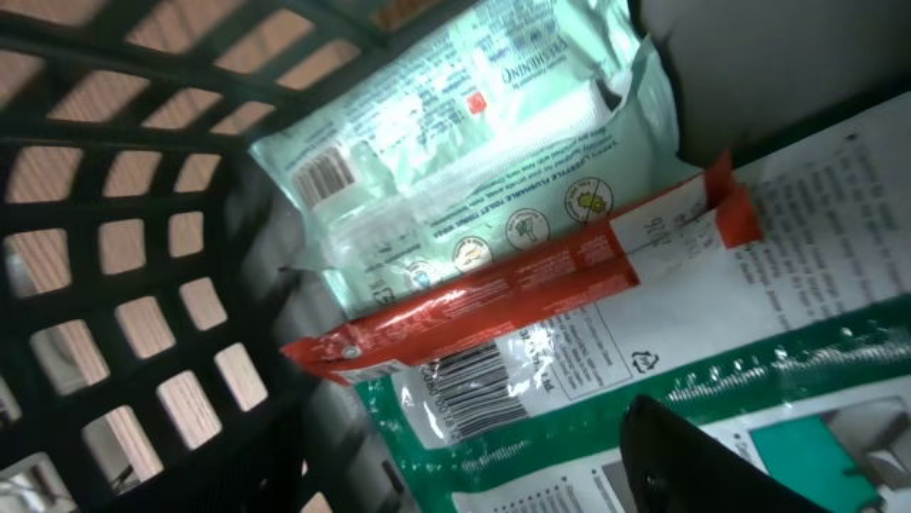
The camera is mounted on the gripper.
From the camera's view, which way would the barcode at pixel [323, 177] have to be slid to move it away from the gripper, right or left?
left
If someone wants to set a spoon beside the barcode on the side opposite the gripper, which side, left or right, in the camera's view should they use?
left
